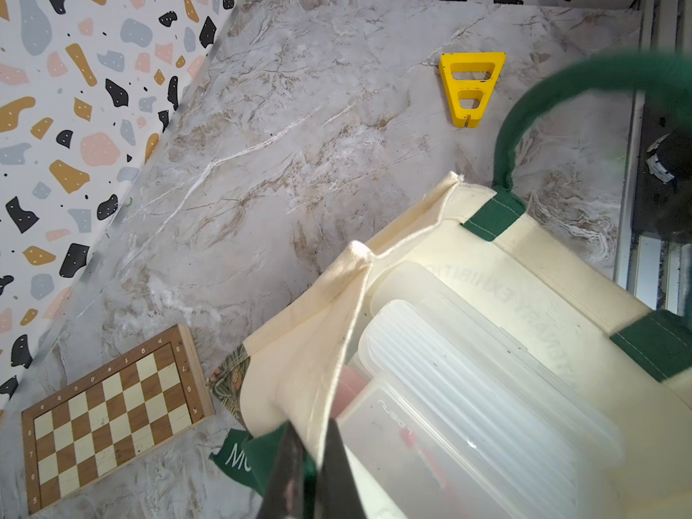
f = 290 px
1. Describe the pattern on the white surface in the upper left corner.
It has a terrazzo-like pattern of scattered orange, pink, black and grey-blue chips.
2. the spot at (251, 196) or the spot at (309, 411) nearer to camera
spot at (309, 411)
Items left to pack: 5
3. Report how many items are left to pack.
5 items
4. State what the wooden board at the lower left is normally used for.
It is normally used for playing board games such as chess.
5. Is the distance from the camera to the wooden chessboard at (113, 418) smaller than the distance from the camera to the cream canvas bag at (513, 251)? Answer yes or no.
no
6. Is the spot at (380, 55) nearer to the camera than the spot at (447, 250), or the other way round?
spot at (447, 250)
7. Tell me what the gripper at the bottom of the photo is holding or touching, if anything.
The gripper is at the near edge of the cream fabric bag, by its green strap.
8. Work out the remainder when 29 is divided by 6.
The remainder is 5, because 6 times 4 is 24.
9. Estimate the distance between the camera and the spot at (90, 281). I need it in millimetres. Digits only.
426
